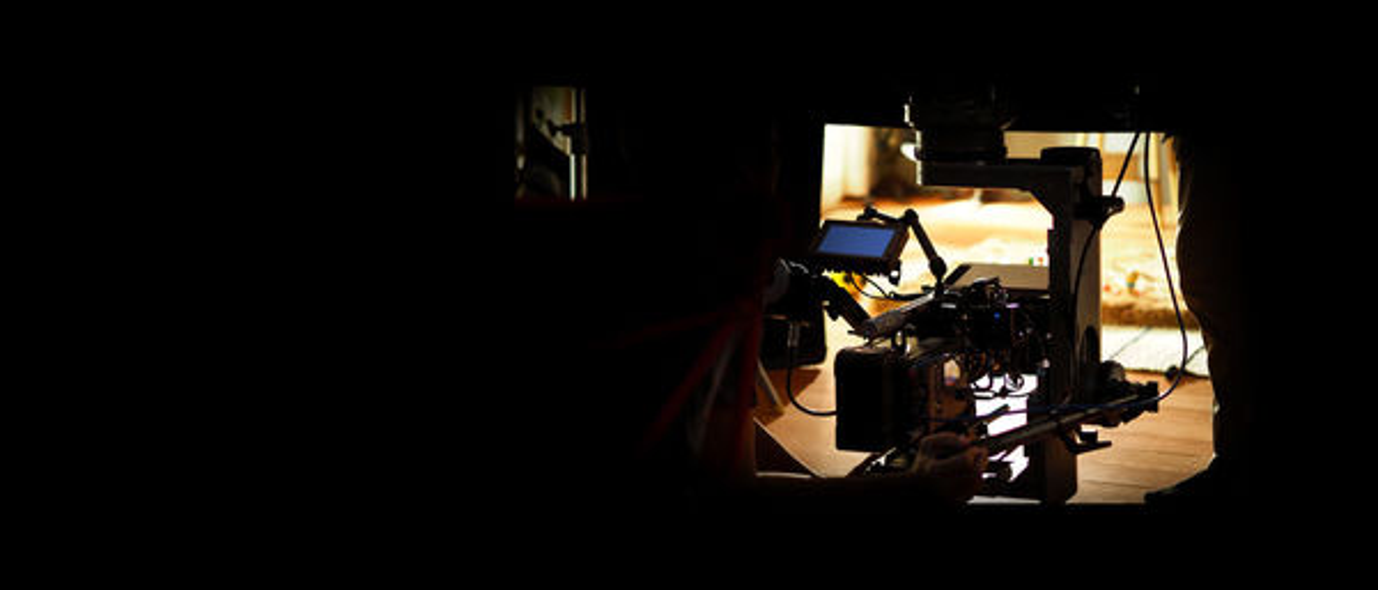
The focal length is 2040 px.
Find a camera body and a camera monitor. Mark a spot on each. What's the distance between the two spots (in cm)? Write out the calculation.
Camera body: pixel (940, 363), depth ≈ 368.7 cm
Camera monitor: pixel (860, 246), depth ≈ 362.6 cm
Difference in the image plane ≈ 25.9 cm
Depth difference = 368.7 - 362.6 = 6.1 cm
Total distance = sqrt(difference in the image plane^2 + depth difference^2) = sqrt(25.9^2 + 6.1^2) = 26.6 cm
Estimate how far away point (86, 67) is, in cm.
261.0
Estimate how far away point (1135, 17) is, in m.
3.22
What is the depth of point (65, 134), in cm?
260.4
